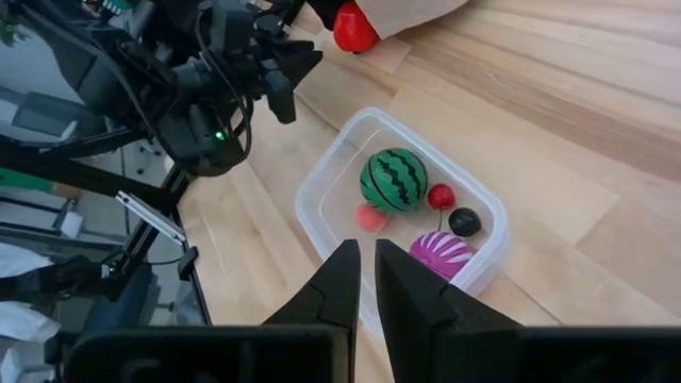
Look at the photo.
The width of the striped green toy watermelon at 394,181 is 5.7cm.
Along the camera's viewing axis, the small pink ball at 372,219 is 34.0cm out.
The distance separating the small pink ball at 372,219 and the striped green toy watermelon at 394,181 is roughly 6.1cm.
